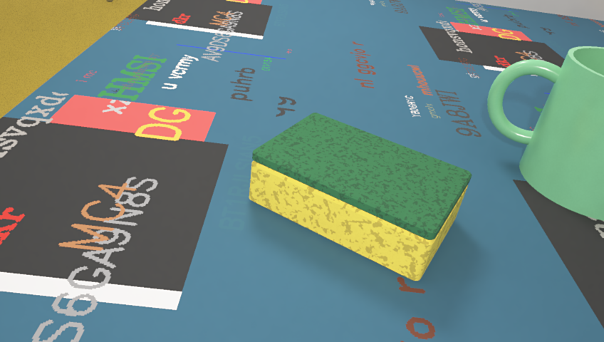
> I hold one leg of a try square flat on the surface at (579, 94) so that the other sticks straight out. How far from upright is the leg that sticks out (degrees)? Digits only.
90
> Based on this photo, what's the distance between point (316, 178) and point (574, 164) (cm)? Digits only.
16.9
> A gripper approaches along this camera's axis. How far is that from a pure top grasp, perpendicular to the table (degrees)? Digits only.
57
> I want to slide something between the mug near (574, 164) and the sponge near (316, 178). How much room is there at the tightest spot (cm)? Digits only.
7.8
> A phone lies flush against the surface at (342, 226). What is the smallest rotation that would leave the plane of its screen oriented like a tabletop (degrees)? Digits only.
90
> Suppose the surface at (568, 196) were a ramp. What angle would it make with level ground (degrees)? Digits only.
90
